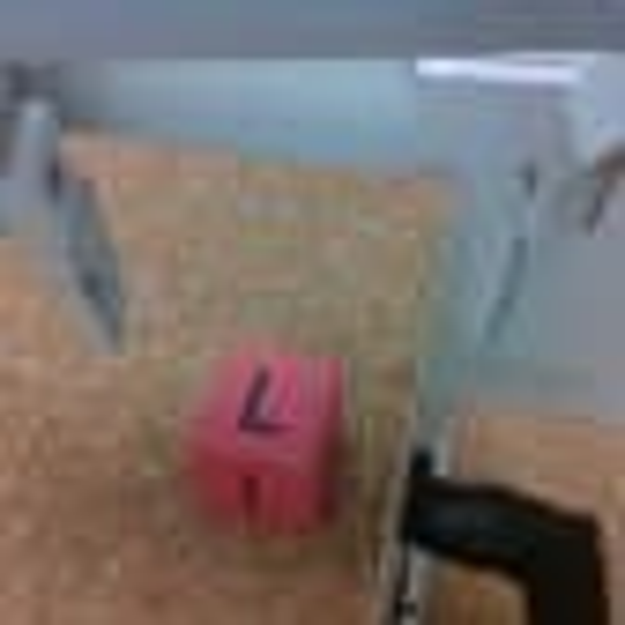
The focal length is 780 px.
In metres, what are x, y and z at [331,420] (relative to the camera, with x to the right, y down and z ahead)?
(0.003, 0.029, 0.215)

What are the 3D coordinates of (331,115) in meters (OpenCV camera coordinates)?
(0.007, -0.132, 0.522)

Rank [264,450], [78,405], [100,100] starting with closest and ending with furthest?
[264,450] < [78,405] < [100,100]

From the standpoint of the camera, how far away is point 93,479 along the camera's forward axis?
0.236 m

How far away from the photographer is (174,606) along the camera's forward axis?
210mm

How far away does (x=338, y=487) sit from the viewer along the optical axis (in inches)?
9.13

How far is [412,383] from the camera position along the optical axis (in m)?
0.256

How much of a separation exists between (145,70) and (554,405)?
353 millimetres

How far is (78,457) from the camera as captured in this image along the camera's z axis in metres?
0.242

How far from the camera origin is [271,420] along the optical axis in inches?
8.14

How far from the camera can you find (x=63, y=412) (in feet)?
0.830

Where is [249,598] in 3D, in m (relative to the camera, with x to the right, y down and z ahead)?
(-0.019, 0.077, 0.211)

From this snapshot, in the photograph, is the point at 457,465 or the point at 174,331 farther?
the point at 457,465

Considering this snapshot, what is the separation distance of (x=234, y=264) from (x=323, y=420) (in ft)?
0.347

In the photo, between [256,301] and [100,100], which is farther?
[100,100]

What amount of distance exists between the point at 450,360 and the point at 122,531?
0.302m

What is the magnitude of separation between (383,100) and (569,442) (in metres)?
0.247

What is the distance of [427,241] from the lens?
300 mm

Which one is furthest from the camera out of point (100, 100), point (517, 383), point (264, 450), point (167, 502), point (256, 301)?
point (100, 100)

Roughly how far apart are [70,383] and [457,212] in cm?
22.1

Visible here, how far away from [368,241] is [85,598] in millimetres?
159

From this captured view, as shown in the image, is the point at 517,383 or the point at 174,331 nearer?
the point at 174,331

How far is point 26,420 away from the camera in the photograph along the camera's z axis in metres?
0.252
